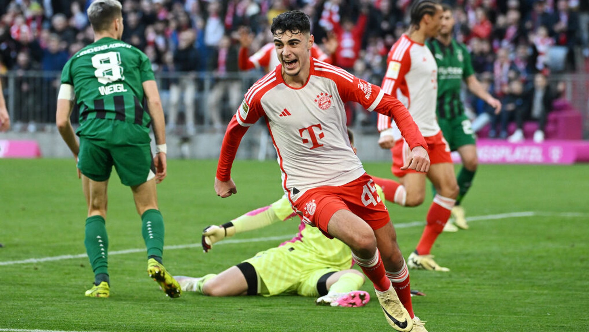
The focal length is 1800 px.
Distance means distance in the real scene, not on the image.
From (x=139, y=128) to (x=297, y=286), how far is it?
5.78 ft

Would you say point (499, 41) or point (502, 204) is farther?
point (499, 41)

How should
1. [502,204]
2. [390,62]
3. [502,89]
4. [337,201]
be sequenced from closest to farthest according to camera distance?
1. [337,201]
2. [390,62]
3. [502,204]
4. [502,89]

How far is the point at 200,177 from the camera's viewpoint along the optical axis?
35562 millimetres

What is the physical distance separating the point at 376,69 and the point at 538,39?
4.08 metres

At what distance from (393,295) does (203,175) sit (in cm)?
2543

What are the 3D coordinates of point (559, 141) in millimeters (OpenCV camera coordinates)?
(6440, -600, 43750)

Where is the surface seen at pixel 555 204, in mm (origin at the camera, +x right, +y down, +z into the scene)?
(4046, 594, 27969)

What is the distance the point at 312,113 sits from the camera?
11266 millimetres

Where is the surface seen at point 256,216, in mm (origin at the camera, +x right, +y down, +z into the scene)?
(-304, 404, 14383)

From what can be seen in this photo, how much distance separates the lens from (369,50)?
47.4 meters

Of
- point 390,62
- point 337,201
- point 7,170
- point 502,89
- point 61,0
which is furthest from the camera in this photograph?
point 61,0

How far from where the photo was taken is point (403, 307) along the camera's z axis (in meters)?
11.1

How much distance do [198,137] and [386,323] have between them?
3468cm

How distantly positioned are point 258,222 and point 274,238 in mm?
6332

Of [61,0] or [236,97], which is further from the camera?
[61,0]

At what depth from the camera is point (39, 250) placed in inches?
718

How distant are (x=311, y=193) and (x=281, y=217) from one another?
309 cm

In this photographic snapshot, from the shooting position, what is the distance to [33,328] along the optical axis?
11.1 metres

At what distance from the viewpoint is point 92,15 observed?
45.6ft

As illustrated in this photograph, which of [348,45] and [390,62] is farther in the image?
[348,45]

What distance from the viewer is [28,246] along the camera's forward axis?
1878 centimetres

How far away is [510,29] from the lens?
152ft
